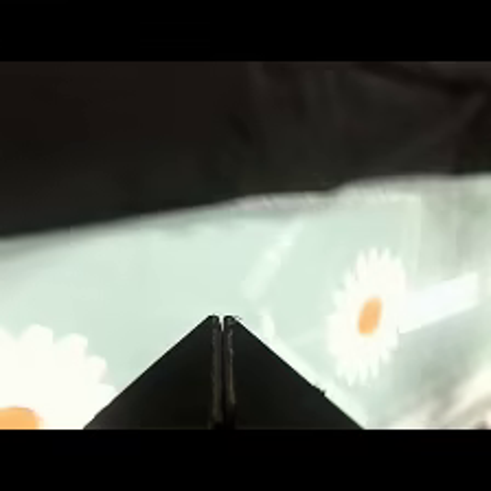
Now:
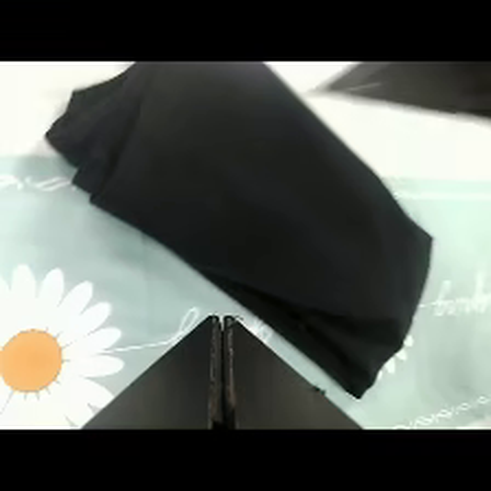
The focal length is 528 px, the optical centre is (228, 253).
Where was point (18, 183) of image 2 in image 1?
out of view
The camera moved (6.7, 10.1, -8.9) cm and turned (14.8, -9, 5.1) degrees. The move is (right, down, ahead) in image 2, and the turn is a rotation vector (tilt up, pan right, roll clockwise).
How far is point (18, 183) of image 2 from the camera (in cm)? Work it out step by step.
Same point in image 1: out of view, so can't triangulate
Depth ≈ 34.0 cm
